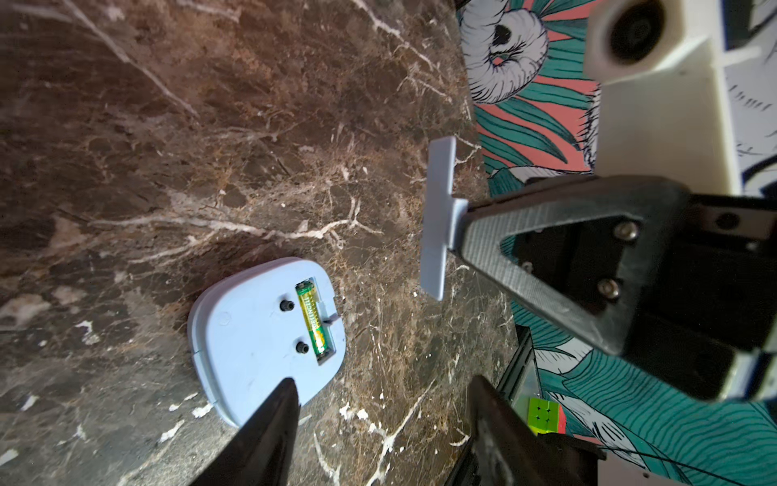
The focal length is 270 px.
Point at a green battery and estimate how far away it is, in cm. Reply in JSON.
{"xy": [306, 289], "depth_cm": 19.4}
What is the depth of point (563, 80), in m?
0.526
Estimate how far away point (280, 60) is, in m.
0.242
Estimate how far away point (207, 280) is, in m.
0.183
